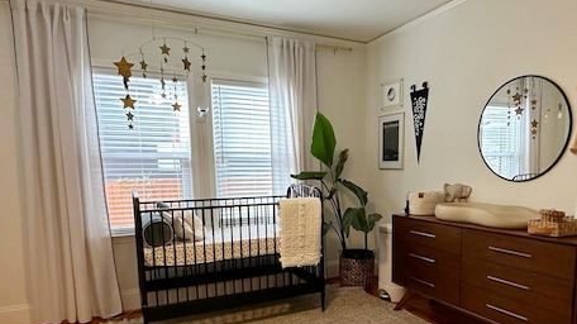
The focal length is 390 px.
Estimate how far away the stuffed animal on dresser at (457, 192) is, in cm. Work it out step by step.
Endpoints: (443, 192), (472, 192)
True size ≈ 23.6 cm
Size in the image = 472 - 443 = 29 px
Distance = focal length × true size / size in the image = 390 × 23.6 / 29 = 317.4 cm
